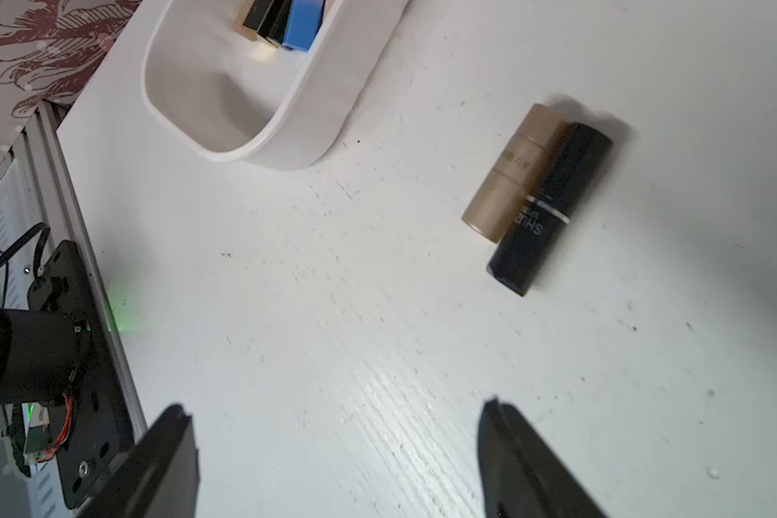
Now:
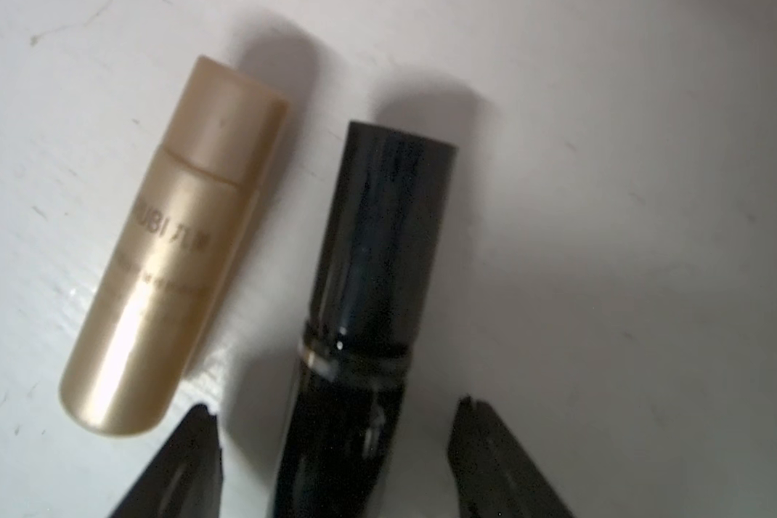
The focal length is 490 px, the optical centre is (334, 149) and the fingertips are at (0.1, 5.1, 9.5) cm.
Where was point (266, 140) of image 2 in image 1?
[555, 134]
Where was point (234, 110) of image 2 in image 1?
[546, 121]
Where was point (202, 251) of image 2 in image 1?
[525, 168]
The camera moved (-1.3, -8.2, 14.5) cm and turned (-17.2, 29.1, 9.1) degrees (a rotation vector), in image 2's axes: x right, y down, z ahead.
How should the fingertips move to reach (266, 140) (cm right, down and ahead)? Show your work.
Same point in image 1: (555, 134)
Lens distortion: small
Corrected for the turn = (555, 134) rotated by (17.2, -29.1, -9.1) degrees = (280, -29)
Shift in y = -29 - 140 = -169 px
Pixels from centre = -29 - 149 = -178 px
Depth = (focal length * move down - pixels from centre * move ahead) / shift = (490 * (-8.2) - (-178) * 14.5) / (-169) = (-4018 - (-2581)) / (-169) = -1437 / (-169) = 8.5 cm
Right of the camera = (x - centre x) * depth / focal length = (266 - 334) * 8.5 / 490 = -1.2 cm
Down from the camera = (y - centre y) * depth / focal length = (140 - 149) * 8.5 / 490 = -0.2 cm
From the fingertips = (right, down, depth) - fingertips = (-1.2, -0.2, 8.5) - (0.1, 5.1, 9.5) = (-1.3, -5.3, -1.0) cm
Would the fingertips close on that exact spot? no
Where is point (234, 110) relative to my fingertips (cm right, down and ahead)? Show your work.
Same point in image 1: (546, 121)
Lens distortion: small
Corrected for the turn = (546, 121) rotated by (17.2, -29.1, -9.1) degrees = (270, -42)
Shift in y = -42 - 110 = -152 px
Pixels from centre = -42 - 149 = -191 px
Depth = (focal length * move down - pixels from centre * move ahead) / shift = (490 * (-8.2) - (-191) * 14.5) / (-152) = (-4018 - (-2769.5)) / (-152) = -1248.5 / (-152) = 8.2 cm
Right of the camera = (x - centre x) * depth / focal length = (234 - 334) * 8.2 / 490 = -1.7 cm
Down from the camera = (y - centre y) * depth / focal length = (110 - 149) * 8.2 / 490 = -0.7 cm
From the fingertips = (right, down, depth) - fingertips = (-1.7, -0.7, 8.2) - (0.1, 5.1, 9.5) = (-1.8, -5.8, -1.3) cm
Would the fingertips close on that exact spot? no
